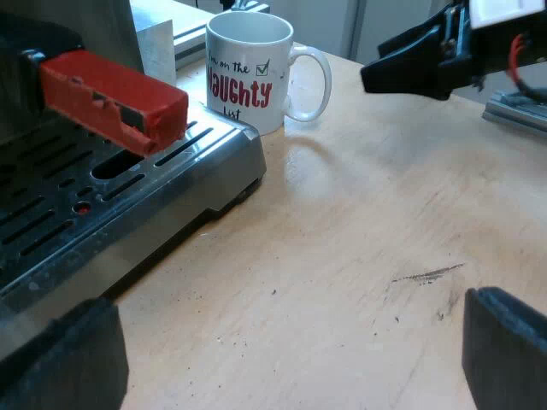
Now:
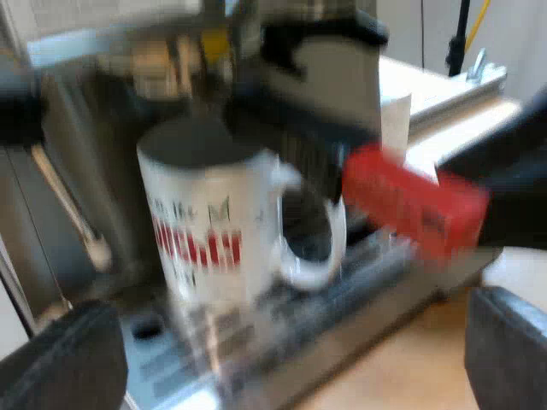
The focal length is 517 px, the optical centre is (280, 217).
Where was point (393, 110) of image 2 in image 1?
[154, 38]
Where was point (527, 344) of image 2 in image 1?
on the gripper
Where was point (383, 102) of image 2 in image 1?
[141, 28]
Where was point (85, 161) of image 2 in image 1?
out of view
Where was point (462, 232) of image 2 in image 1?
[162, 132]
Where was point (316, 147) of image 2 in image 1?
[7, 54]
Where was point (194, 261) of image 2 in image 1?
out of view
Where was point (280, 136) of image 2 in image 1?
out of view
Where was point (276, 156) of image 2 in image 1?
out of view
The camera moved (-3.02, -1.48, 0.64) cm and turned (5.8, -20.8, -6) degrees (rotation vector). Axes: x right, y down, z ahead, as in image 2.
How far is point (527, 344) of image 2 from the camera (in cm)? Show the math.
Match in image 1: it moves with the camera, so can't triangulate
Depth by eye ≈ 9.0 cm
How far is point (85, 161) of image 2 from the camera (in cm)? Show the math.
Match in image 1: out of view, so can't triangulate
Depth by eye ≈ 30.5 cm
